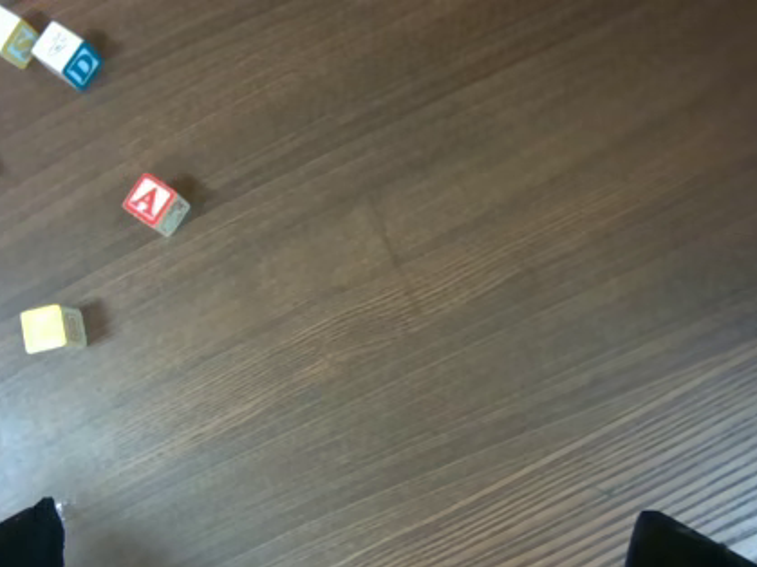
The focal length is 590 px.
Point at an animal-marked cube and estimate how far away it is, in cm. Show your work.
Pixel: (156, 204)
Edges: (134, 188), (181, 223)
Apparent size = sqrt((181 - 134)^2 + (223 - 188)^2) = 59 px
True size: about 4.0 cm
Depth = focal length * true size / apparent size = 590 * 4.0 / 59 = 40.0 cm
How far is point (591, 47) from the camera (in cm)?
43.2
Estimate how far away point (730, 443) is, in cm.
39.4
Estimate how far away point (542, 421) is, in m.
0.406
